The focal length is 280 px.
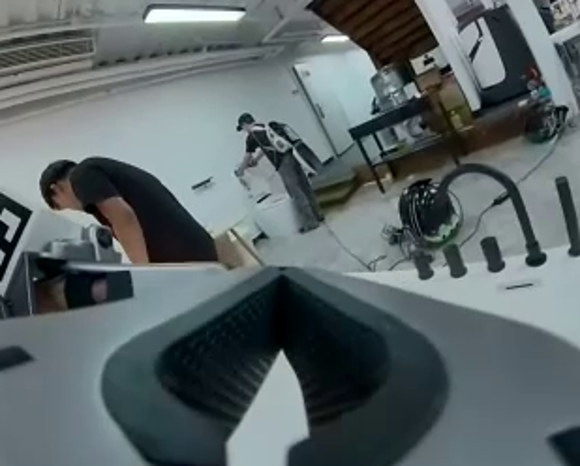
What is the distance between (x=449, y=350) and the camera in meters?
0.070

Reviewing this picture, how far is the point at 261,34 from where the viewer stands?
11.118 ft

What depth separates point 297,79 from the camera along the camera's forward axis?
442.2 centimetres

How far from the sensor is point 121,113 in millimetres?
2621

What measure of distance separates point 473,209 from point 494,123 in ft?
3.935

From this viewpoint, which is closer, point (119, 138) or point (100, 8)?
point (100, 8)

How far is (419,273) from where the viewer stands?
0.792 meters

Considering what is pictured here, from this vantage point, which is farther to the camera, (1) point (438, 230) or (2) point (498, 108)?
(2) point (498, 108)

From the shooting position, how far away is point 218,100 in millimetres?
3434

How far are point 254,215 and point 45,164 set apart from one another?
2.383m

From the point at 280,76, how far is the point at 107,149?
9.925 ft

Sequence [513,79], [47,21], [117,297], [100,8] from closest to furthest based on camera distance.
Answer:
[117,297]
[47,21]
[100,8]
[513,79]

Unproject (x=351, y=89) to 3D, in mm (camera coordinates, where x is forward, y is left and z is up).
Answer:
(4820, -1224, 2659)

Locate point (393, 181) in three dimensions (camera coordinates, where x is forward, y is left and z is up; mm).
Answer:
(3140, -1188, 543)

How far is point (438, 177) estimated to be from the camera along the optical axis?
258.0 cm

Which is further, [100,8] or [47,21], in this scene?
[100,8]

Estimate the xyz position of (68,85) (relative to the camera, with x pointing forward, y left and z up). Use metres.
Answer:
(1.916, 2.052, 1.167)

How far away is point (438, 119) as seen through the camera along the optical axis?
2604mm

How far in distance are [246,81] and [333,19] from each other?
1.611 m

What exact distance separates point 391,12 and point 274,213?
331.7 centimetres

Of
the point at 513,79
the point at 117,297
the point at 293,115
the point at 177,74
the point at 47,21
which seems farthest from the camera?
the point at 293,115

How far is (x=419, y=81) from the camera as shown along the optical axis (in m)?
2.951

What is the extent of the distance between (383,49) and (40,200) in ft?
16.148
